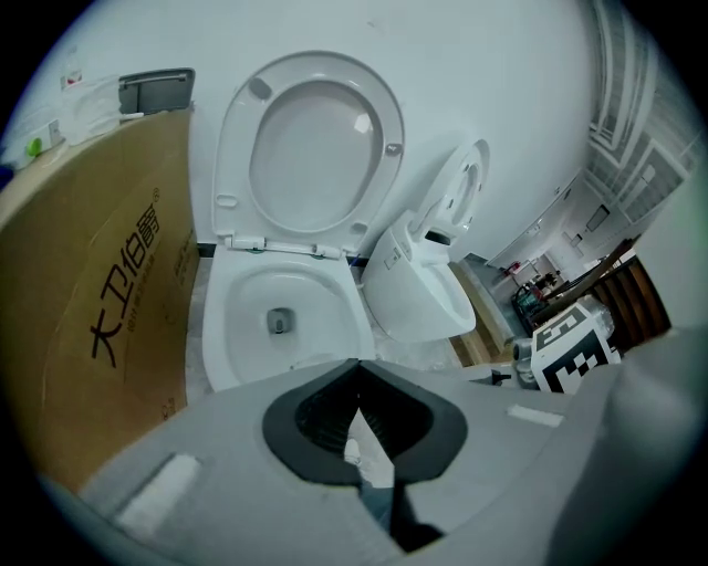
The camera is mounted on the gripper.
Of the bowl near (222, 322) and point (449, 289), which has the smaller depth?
The bowl near (222, 322), I think.

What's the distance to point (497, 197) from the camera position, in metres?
Roughly 1.000 m from the viewpoint.

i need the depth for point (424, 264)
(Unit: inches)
32.4 in, roughly.

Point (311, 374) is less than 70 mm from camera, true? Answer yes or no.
no

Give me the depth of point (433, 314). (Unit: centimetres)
Maybe 65.9 cm.

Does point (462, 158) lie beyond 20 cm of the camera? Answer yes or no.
yes

